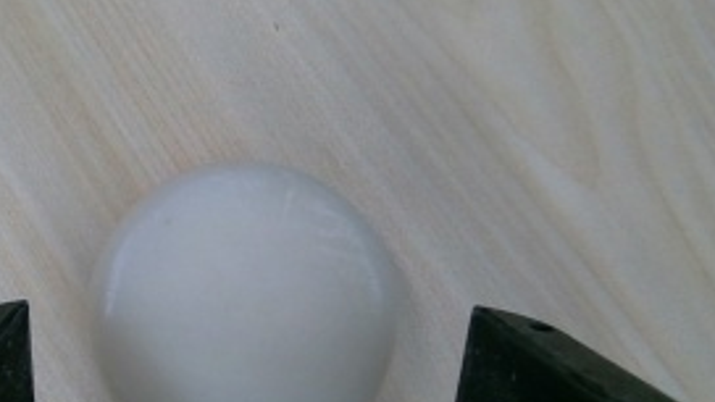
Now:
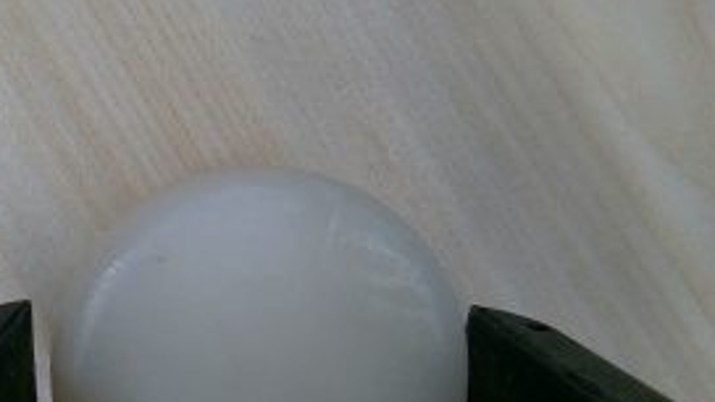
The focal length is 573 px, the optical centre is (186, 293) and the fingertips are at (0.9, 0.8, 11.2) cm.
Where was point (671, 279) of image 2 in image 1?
[568, 254]
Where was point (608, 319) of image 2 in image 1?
[522, 286]
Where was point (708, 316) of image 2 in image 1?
[601, 283]
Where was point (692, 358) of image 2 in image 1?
[593, 317]
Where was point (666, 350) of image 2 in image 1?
[572, 311]
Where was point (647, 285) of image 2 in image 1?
[550, 259]
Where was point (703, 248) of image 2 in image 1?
[589, 229]
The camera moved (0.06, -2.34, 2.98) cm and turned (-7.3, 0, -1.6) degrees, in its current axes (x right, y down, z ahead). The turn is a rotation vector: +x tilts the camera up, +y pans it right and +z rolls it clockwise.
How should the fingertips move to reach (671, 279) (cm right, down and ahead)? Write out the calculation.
Same point in image 1: (568, 254)
Lens distortion: small
With the camera's turn undone = (568, 254) rotated by (7.3, 0, 1.6) degrees = (576, 191)
Shift in x = 576 - 671 = -95 px
Pixels from centre = 576 - 186 = 390 px
Depth = (focal length * move right - pixels from centre * move ahead) / shift = (573 * 0.06 - 390 * 2.98) / (-95) = (34.38 - 1162.2) / (-95) = -1127.82 / (-95) = 11.9 cm
Right of the camera = (x - centre x) * depth / focal length = (671 - 186) * 11.9 / 573 = 10.1 cm
Down from the camera = (y - centre y) * depth / focal length = (279 - 293) * 11.9 / 573 = -0.3 cm
Offset = (right, down, depth) - fingertips = (10.1, -0.3, 11.9) - (0.9, 0.8, 11.2) = (9.2, -1.1, 0.7) cm
Is that point where the fingertips would close? no
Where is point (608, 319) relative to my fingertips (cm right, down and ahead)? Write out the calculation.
Same point in image 1: (522, 286)
Lens distortion: small
With the camera's turn undone = (522, 286) rotated by (7.3, 0, 1.6) degrees = (526, 222)
Shift in y = 222 - 319 = -97 px
Pixels from centre = 222 - 293 = -71 px
Depth = (focal length * move down - pixels from centre * move ahead) / shift = (573 * (-2.34) - (-71) * 2.98) / (-97) = (-1340.82 - (-211.58)) / (-97) = -1129.24 / (-97) = 11.6 cm
Right of the camera = (x - centre x) * depth / focal length = (608 - 186) * 11.6 / 573 = 8.5 cm
Down from the camera = (y - centre y) * depth / focal length = (319 - 293) * 11.6 / 573 = 0.5 cm
Offset = (right, down, depth) - fingertips = (8.5, 0.5, 11.6) - (0.9, 0.8, 11.2) = (7.6, -0.3, 0.4) cm
Is that point where the fingertips would close? no
